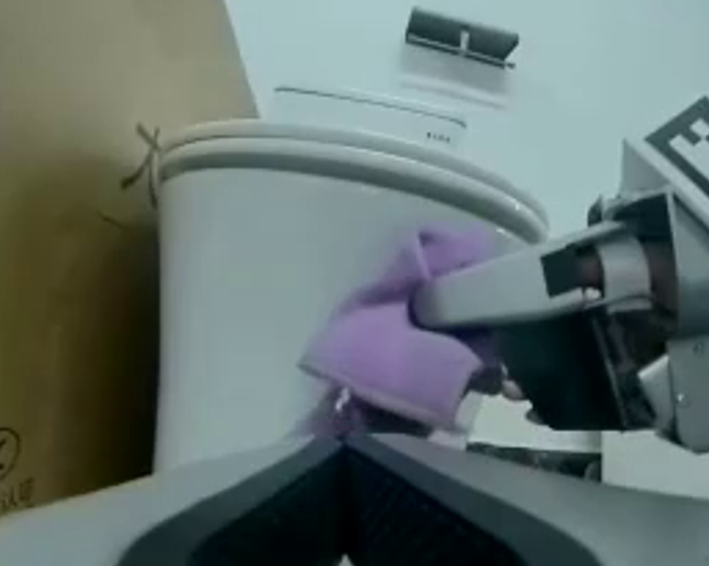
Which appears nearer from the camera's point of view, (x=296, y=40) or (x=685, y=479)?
(x=685, y=479)

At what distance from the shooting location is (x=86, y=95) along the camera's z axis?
239 mm

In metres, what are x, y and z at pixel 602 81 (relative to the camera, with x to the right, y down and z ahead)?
(0.750, -0.579, 1.048)

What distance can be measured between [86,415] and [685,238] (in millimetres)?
438

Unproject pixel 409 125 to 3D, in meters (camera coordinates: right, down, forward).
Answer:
(0.102, -0.284, 0.714)

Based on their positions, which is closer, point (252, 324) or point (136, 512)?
point (136, 512)

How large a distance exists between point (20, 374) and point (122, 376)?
0.151 metres

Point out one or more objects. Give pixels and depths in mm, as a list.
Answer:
- cloth (395, 340): 193 mm
- toilet (291, 299): 253 mm

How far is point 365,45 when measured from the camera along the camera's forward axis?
0.992 metres

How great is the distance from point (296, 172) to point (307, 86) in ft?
1.845

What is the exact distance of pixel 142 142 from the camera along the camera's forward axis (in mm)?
338

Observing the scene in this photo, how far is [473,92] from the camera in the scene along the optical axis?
100.9cm

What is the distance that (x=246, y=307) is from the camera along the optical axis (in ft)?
0.847

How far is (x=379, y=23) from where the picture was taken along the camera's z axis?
999 millimetres

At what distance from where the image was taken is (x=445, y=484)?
0.281 ft

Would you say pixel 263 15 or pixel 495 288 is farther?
pixel 263 15

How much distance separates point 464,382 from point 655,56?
151.8cm

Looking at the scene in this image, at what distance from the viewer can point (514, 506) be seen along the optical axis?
7.6 cm
